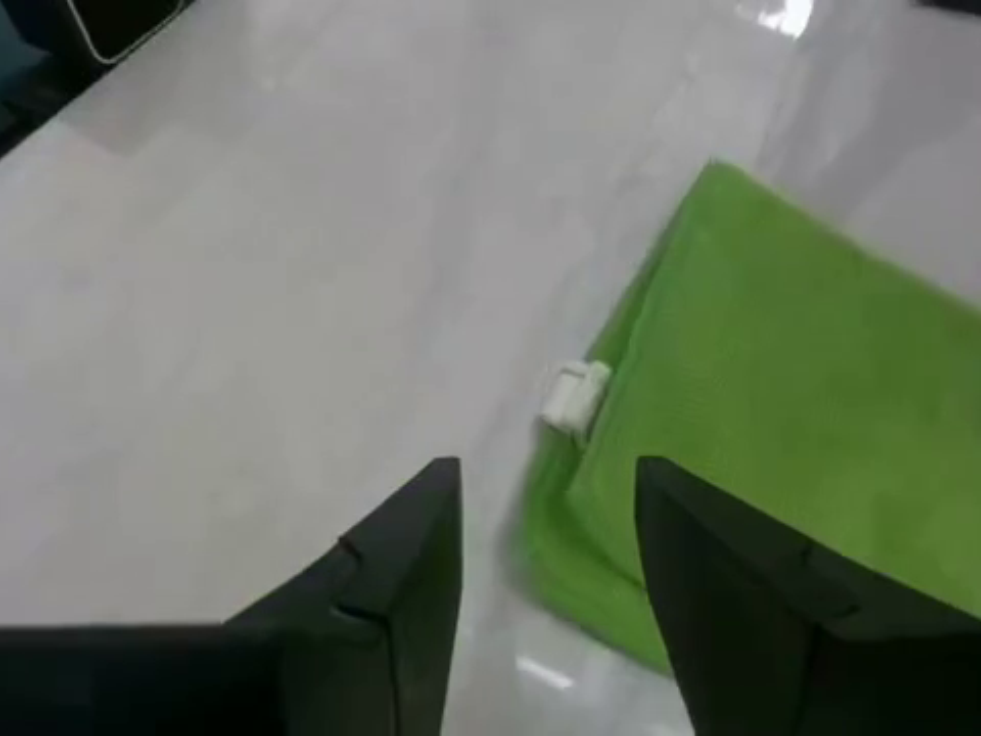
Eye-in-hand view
1. Camera view: the small white tag left or right of the gripper?
right
2. Would a 38mm advance of the TCP along its approach vector fall short of the small white tag? Write 1 for yes and 0 for no.
1
